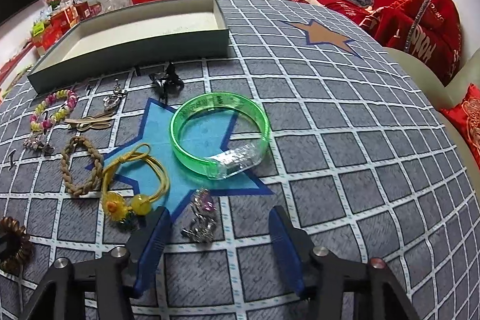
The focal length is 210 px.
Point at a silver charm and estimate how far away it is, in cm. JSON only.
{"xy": [202, 219], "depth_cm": 12.0}
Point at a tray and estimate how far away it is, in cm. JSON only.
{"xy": [143, 46], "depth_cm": 20.1}
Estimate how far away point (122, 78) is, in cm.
21.1
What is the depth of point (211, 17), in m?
0.312
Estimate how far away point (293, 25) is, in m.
0.304
